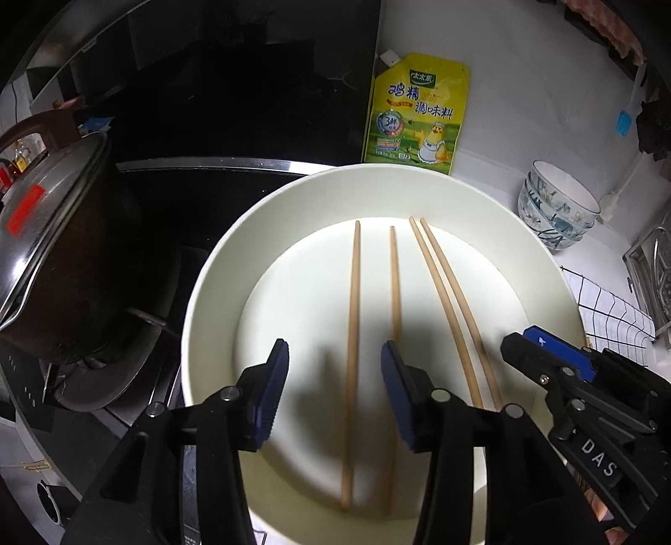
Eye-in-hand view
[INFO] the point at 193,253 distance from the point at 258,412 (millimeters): 208
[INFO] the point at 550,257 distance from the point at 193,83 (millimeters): 440
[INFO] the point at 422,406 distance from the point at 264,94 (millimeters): 323
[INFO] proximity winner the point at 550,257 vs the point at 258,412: point at 258,412
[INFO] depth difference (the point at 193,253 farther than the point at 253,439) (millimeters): 165
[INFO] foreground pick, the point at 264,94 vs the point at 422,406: point at 422,406
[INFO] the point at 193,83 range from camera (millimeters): 217
